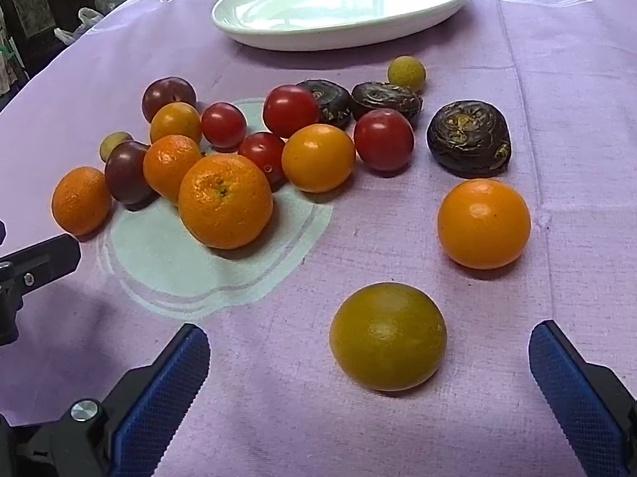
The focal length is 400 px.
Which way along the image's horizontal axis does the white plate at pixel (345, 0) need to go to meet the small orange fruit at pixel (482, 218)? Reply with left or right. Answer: Right
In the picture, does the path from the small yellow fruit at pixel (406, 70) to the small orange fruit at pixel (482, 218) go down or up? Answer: Down
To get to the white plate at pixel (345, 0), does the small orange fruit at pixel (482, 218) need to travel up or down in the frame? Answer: Up
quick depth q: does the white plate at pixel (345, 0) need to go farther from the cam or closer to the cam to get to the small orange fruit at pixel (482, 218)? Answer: Closer
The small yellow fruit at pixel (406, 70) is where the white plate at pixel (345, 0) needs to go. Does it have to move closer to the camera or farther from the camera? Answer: Closer
